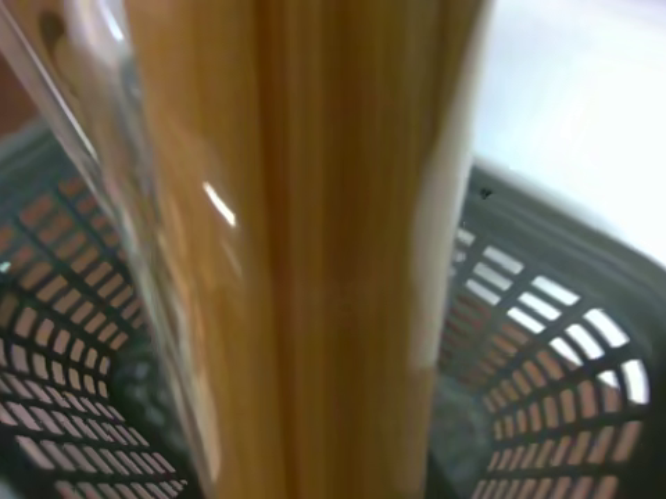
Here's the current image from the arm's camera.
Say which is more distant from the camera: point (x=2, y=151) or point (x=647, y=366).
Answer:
point (x=2, y=151)
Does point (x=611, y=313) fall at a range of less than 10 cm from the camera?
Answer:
no
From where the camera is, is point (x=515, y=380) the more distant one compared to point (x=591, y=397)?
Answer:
yes
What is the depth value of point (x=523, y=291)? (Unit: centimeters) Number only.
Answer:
30.9
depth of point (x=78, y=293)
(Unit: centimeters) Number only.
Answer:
39.2
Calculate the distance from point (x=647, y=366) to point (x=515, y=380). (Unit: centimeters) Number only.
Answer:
14.0
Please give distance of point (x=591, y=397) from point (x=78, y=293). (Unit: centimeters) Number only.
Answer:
41.0
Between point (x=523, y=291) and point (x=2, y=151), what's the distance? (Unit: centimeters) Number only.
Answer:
36.5
